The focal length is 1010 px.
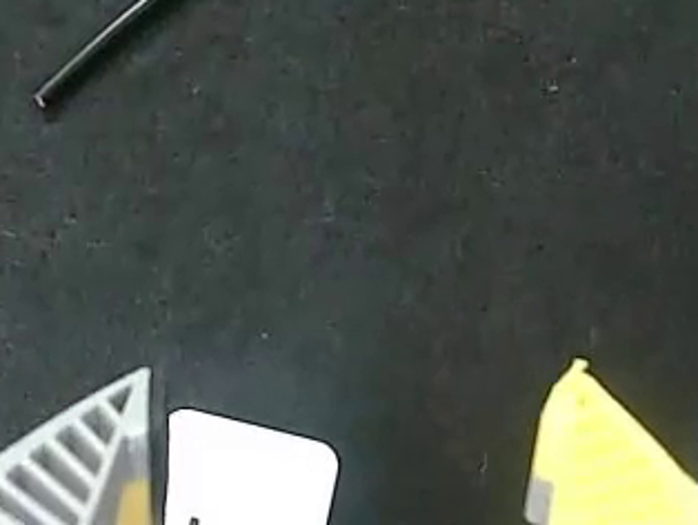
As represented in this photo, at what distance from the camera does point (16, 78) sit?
0.599ft

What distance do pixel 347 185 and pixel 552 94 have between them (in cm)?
4.4

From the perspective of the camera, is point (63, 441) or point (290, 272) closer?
point (63, 441)

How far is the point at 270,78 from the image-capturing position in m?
0.192

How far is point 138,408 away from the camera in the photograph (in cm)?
11.8

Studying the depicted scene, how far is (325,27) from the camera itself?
7.71 inches

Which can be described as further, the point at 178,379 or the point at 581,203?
the point at 581,203

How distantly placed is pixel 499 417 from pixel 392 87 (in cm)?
6.5

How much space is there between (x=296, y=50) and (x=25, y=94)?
0.052 m

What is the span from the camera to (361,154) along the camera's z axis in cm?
19.3

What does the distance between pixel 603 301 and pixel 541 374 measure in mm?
19

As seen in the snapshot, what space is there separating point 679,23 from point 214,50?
92 mm

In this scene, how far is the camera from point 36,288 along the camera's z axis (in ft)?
0.581

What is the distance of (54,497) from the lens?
101mm

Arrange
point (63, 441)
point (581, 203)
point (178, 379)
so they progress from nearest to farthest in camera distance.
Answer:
point (63, 441)
point (178, 379)
point (581, 203)

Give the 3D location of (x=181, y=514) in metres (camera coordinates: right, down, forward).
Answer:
(-0.026, 0.039, 0.155)

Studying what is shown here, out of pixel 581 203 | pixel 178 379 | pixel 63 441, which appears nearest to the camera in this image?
pixel 63 441

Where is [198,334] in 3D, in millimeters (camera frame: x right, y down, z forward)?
(-27, 13, 181)

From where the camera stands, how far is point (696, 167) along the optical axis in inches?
8.08

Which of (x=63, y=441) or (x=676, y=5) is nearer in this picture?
(x=63, y=441)

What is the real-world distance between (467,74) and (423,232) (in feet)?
0.107

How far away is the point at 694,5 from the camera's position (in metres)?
0.211

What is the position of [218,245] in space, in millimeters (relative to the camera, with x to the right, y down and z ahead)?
(-24, -3, 185)
